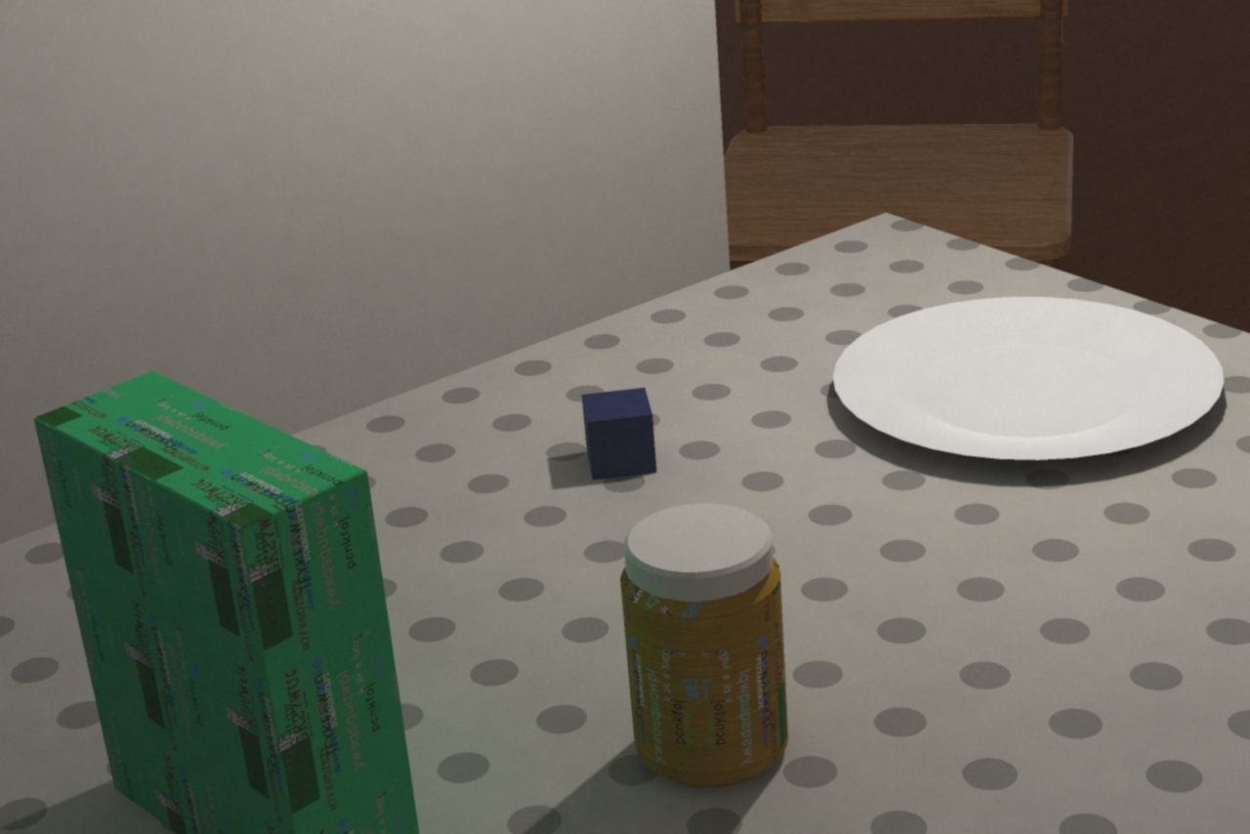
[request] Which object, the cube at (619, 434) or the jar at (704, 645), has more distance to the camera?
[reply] the cube
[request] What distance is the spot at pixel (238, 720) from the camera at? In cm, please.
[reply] 87.1 cm
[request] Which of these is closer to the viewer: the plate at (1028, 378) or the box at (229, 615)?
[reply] the box
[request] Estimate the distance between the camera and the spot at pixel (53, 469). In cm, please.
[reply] 91.7 cm
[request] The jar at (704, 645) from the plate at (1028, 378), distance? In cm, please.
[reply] 46.6 cm
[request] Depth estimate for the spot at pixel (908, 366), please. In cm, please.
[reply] 133.9 cm
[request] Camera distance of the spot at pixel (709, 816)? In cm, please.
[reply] 94.6 cm
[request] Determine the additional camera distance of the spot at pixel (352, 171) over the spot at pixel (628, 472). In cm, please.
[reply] 29.8 cm
